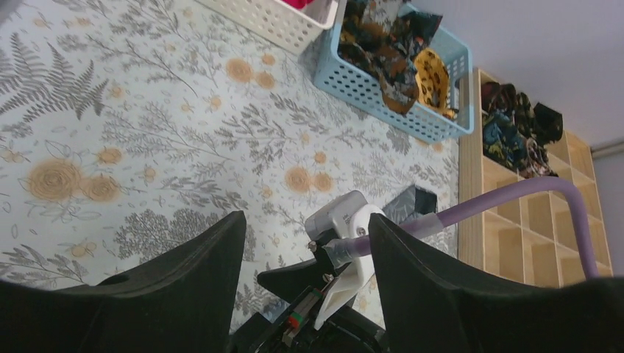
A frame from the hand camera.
Out of the light-blue basket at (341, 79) and the floral cloth at (172, 128), which is closer to the end effector?
[1] the light-blue basket
[2] the floral cloth
Answer:
2
